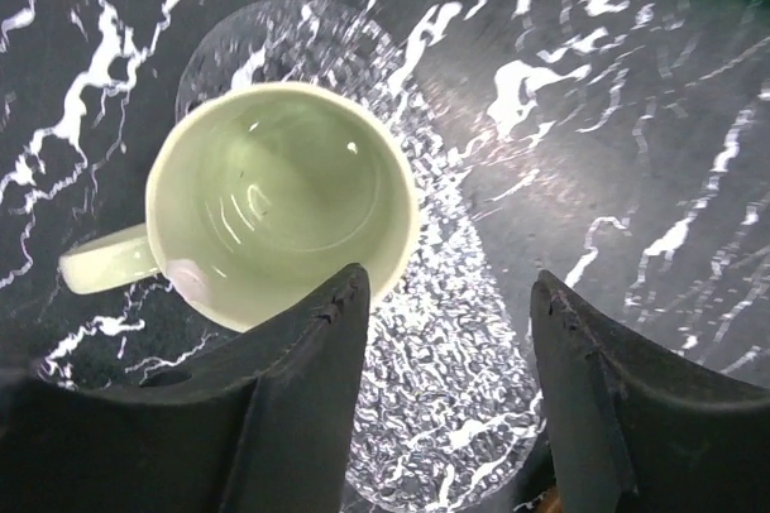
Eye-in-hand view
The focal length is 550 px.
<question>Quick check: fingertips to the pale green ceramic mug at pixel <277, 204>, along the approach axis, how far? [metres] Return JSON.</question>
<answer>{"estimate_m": 0.076}</answer>
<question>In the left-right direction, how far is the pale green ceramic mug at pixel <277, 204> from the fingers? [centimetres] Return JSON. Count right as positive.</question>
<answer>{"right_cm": -7.7}</answer>
